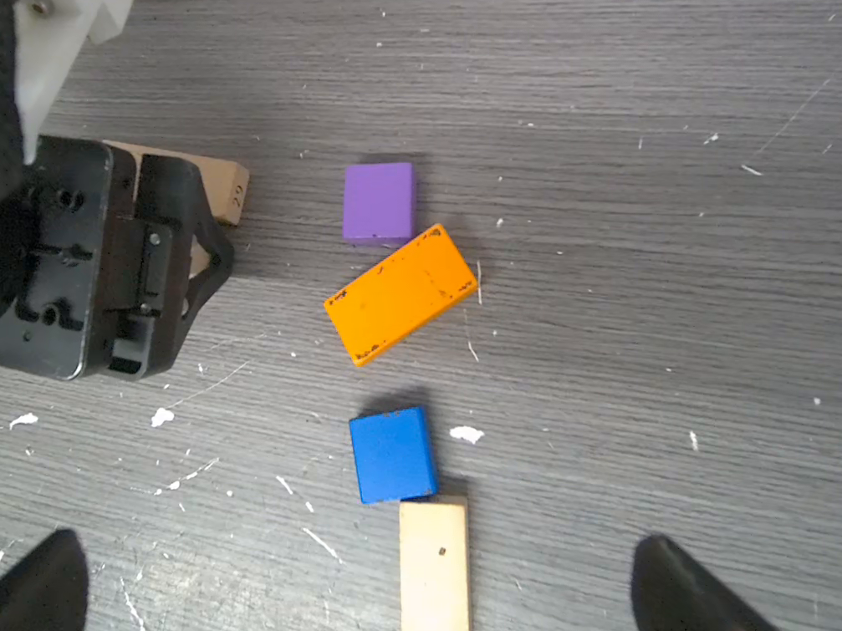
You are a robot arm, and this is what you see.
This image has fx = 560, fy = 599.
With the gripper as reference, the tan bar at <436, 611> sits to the right.
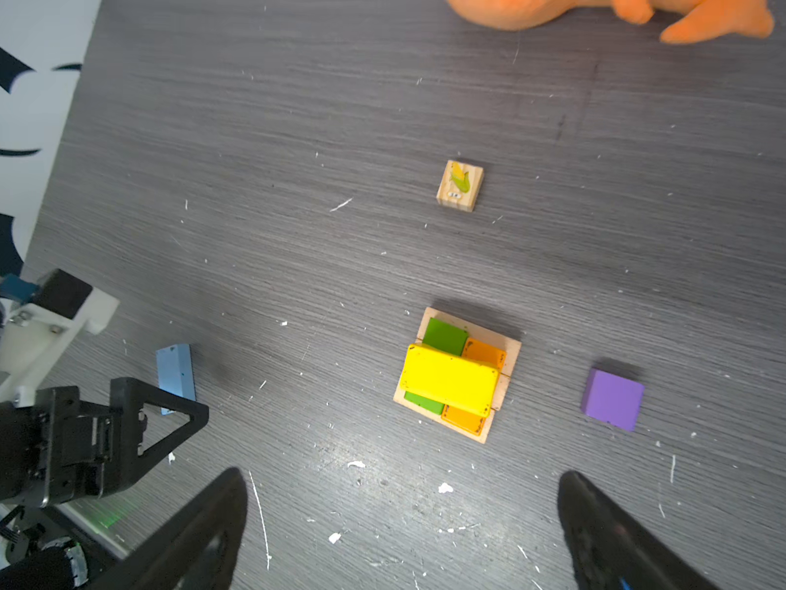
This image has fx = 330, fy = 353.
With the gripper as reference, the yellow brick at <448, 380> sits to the right.
